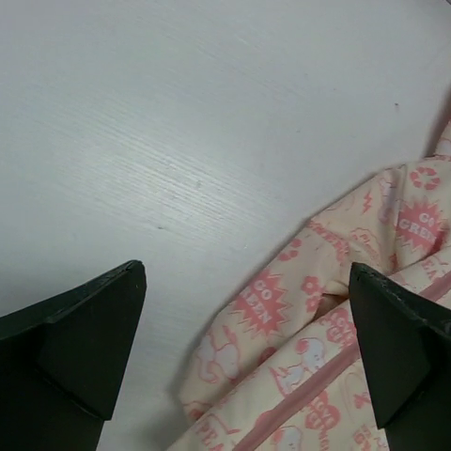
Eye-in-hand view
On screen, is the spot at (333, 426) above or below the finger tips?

below

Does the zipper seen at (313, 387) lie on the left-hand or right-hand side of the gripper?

right

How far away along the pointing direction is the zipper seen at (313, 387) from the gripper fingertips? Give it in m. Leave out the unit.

0.009

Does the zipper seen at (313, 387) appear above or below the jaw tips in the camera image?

below

